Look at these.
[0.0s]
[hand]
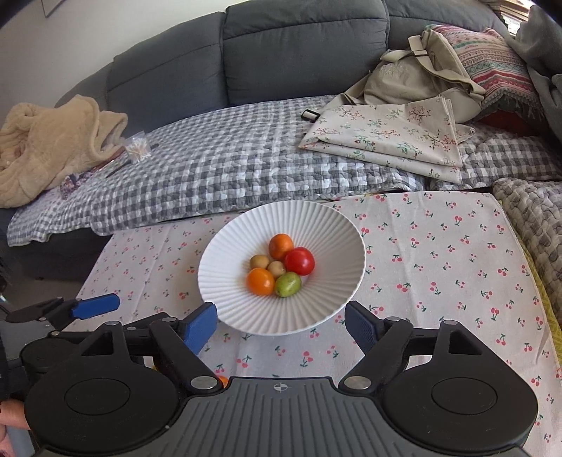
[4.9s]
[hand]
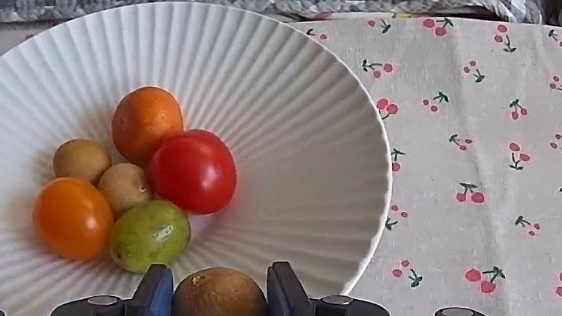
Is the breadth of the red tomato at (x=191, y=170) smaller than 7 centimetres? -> Yes.
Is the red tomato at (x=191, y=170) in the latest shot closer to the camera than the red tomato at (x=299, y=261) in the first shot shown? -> Yes.
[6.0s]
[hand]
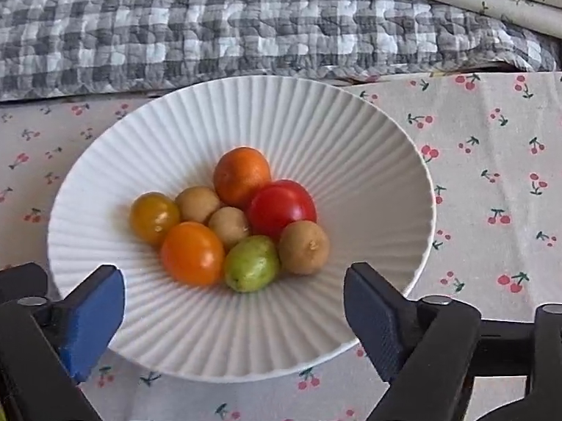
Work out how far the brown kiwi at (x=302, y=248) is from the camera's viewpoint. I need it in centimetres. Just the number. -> 27.4
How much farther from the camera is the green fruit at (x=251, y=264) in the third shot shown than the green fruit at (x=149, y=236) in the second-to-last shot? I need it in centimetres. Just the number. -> 6.4
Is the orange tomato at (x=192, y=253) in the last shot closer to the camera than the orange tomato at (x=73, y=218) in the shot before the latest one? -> No.
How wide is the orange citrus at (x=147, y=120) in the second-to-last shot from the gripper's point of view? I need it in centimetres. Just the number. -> 3.7
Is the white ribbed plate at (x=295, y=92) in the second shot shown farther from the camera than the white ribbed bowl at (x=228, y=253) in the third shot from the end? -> No.
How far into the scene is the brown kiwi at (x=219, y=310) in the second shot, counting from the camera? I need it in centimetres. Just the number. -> 12.5
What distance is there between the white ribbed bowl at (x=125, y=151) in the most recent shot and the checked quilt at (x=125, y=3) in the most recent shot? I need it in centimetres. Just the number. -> 17.0
